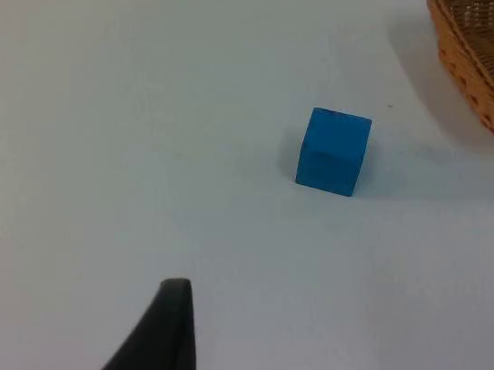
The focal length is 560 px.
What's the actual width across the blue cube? Approx. 0.047 meters
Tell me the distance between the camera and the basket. Approx. 0.567 meters
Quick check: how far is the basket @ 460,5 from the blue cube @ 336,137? Approx. 0.233 meters
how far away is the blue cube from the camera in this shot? Approx. 0.452 meters
